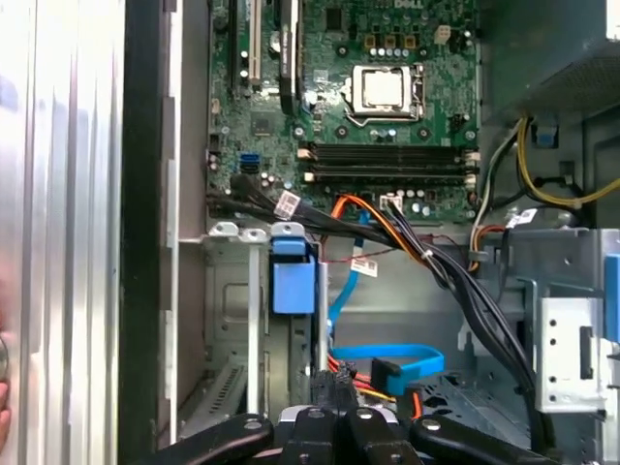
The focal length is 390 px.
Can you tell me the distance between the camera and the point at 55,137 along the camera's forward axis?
1.178 ft

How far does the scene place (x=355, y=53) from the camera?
0.35 metres

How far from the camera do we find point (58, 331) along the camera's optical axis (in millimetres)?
358

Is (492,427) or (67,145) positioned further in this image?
(67,145)

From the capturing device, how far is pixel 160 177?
0.621ft

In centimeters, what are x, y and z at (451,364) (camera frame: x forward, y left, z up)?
(36.5, -13.7, -12.1)

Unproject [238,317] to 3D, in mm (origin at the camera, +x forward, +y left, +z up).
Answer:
(357, 65, -74)

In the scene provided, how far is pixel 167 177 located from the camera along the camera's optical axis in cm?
19.4

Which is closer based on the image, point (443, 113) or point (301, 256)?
point (301, 256)

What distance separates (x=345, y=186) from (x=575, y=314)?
19.8cm

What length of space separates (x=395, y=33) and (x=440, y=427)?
1.133 feet

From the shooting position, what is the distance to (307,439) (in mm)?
99

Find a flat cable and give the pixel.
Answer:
[387,353]

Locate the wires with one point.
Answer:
(387, 222)

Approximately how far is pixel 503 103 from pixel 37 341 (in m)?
0.47

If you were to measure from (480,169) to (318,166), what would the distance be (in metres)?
0.15

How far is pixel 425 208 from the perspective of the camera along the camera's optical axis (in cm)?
34.1

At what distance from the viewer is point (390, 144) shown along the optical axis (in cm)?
34.8

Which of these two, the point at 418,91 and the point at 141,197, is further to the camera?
the point at 418,91
